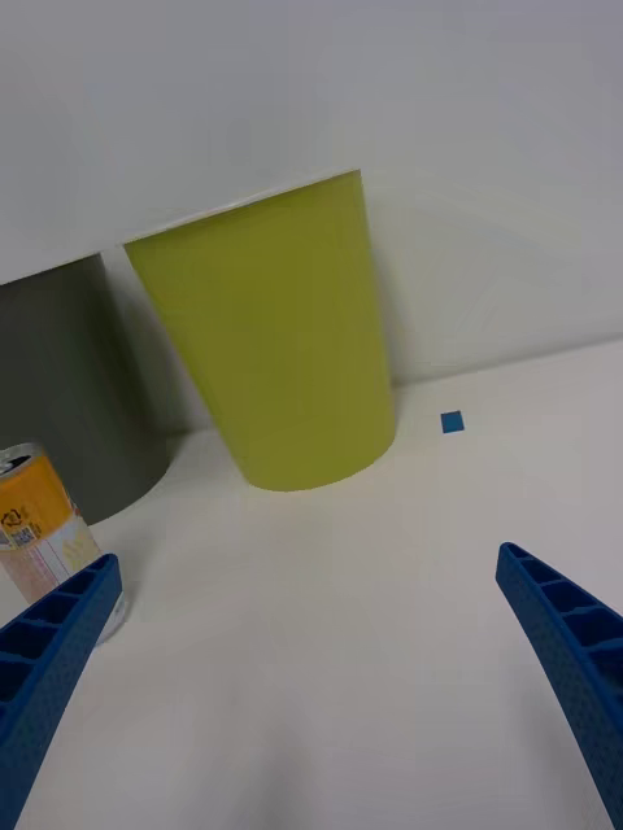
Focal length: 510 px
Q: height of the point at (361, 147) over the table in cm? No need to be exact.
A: It's 24 cm up.
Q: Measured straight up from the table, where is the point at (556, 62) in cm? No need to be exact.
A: Its height is 26 cm.
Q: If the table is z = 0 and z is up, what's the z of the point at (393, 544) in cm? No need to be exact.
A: It's 0 cm up.
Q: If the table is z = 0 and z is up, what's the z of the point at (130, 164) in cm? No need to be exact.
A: Its height is 29 cm.
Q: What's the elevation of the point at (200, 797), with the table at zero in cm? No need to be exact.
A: Its height is 0 cm.
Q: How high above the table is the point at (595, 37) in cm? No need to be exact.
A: It's 27 cm up.
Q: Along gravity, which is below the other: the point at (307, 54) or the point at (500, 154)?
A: The point at (500, 154) is lower.
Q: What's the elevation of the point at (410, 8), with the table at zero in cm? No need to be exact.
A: It's 33 cm up.
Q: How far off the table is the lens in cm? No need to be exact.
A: It's 23 cm up.
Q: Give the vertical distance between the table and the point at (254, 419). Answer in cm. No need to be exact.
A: It's 7 cm up.
